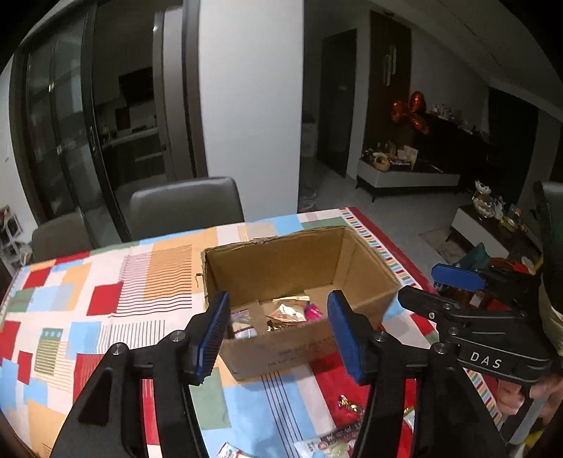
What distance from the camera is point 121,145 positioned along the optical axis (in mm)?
2363

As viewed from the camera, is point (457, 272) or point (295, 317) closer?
point (457, 272)

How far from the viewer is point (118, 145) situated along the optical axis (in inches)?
92.03

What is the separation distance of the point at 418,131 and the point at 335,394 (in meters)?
2.933

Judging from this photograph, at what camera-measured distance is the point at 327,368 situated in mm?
298

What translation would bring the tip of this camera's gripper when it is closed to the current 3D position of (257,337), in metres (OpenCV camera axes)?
(-0.021, 0.059, 0.062)

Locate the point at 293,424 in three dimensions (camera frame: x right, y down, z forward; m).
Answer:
(0.021, 0.264, 0.225)

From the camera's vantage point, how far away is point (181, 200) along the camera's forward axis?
0.610 meters

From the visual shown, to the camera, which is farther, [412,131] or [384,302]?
[412,131]

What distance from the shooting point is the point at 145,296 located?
39.8cm

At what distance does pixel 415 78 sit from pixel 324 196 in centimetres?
206.2

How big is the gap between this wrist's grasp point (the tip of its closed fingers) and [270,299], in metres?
0.277

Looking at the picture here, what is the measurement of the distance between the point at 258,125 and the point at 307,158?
244.1 cm

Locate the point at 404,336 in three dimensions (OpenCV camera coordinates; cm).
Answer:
(23.6, 18.2, 32.9)

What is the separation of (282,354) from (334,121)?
10.324 ft

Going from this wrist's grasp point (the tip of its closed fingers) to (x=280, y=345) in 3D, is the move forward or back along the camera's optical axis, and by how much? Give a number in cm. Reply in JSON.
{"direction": "forward", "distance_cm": 8.9}

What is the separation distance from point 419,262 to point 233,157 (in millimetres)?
1614

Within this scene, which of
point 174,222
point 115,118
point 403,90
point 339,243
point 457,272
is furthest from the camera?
point 115,118

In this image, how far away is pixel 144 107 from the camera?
243.9cm

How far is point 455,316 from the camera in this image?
94mm

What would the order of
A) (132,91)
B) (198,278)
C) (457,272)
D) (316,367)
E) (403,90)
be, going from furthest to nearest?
(132,91) > (403,90) > (198,278) > (316,367) > (457,272)

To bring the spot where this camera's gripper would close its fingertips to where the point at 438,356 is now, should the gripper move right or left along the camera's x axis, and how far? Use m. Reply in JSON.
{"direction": "right", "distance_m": 0.063}

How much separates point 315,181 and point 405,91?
5.583ft

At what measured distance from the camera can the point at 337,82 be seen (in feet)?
7.609

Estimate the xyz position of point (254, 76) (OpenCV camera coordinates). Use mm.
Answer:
(-136, -910, 951)

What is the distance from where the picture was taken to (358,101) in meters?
2.062

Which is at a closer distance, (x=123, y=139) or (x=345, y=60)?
(x=345, y=60)
